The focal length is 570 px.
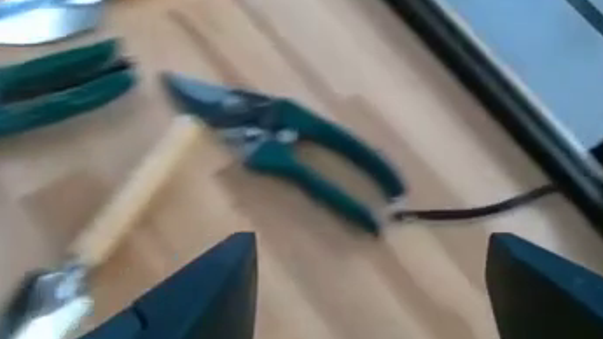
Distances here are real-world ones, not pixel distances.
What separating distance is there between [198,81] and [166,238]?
0.10m

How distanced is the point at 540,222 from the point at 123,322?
1.112 feet

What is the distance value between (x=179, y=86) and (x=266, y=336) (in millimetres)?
155

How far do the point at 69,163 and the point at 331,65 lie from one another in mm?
174

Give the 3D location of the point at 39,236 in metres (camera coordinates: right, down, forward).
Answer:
(-0.135, 0.035, 0.300)

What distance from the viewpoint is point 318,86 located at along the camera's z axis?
0.37 m

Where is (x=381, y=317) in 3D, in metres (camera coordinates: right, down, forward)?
(0.045, 0.082, 0.317)

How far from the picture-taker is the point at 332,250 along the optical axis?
1.073 ft

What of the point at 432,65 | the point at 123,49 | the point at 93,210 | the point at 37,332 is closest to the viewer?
the point at 37,332

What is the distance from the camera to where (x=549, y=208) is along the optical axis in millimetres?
366

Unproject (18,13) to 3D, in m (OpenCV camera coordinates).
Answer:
(-0.172, -0.096, 0.350)

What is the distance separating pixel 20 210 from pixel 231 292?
0.26m

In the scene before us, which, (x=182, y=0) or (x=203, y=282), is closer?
(x=203, y=282)

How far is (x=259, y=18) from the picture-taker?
385mm

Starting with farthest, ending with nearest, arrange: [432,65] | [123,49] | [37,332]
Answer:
[432,65]
[123,49]
[37,332]

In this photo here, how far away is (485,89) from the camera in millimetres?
382

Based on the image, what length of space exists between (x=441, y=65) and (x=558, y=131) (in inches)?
3.60

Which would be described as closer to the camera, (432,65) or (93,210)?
(93,210)

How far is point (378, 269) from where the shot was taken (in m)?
0.33

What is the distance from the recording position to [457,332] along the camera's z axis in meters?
0.32

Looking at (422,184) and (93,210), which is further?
(422,184)

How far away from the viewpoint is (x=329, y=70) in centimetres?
37.8

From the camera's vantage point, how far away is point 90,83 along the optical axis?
1.060 feet
